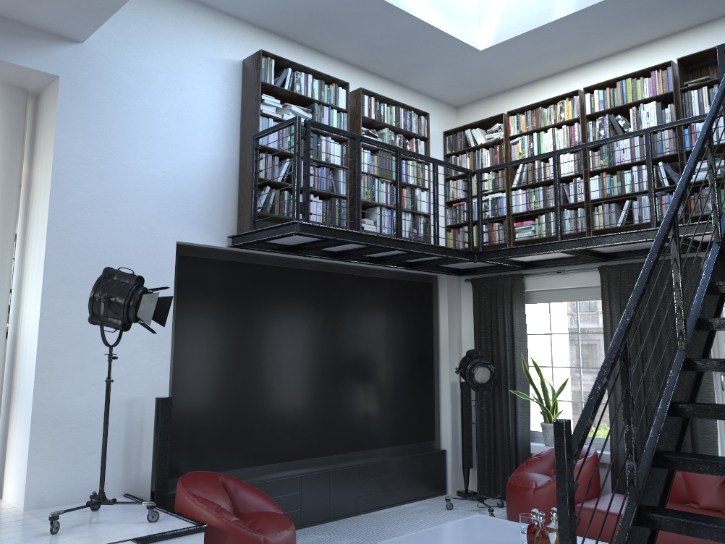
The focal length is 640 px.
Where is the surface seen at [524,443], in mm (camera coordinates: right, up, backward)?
(1668, -1762, -6691)

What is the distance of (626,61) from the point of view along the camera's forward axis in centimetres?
630

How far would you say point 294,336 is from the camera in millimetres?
6003

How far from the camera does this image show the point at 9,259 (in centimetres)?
470

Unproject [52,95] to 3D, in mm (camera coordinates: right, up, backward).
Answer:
(-2287, 1300, -4683)

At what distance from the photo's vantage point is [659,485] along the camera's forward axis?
8.01ft

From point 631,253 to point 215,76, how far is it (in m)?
4.16

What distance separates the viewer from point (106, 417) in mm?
4052

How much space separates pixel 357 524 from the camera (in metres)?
5.95

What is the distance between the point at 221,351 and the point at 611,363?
384 centimetres

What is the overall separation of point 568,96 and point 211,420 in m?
4.66

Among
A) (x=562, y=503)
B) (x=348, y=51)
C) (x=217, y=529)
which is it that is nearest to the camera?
(x=562, y=503)

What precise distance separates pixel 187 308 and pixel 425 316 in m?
2.95

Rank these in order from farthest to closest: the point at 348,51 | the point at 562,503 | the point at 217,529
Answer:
the point at 348,51 → the point at 217,529 → the point at 562,503

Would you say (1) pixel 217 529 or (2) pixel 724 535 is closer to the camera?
(2) pixel 724 535

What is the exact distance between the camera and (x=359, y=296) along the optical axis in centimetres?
661

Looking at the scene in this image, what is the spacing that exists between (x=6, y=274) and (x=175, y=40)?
228 cm

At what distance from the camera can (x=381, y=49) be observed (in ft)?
20.7

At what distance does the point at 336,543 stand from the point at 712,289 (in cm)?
367

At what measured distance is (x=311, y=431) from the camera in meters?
6.05

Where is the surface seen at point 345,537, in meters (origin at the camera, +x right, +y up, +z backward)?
(-0.14, -2.25, -5.54)

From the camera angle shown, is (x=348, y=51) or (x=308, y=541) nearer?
(x=308, y=541)

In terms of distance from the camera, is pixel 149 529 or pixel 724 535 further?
pixel 149 529
